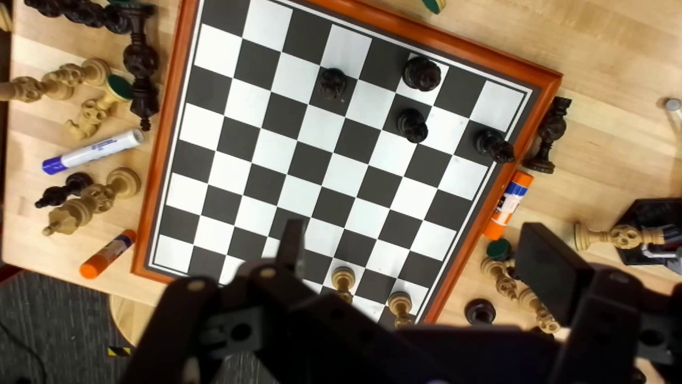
Pixel (412, 242) vs pixel (447, 43): how much deeper into the scene is the first in cm? Answer in JSON.
=> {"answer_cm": 6.8}
Depth to the large square chess board at (345, 174), please. Use cm. Answer in JSON.
=> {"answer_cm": 42.0}
For this image, determine the depth of pixel (266, 120). Use cm. Answer in JSON.
=> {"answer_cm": 40.4}
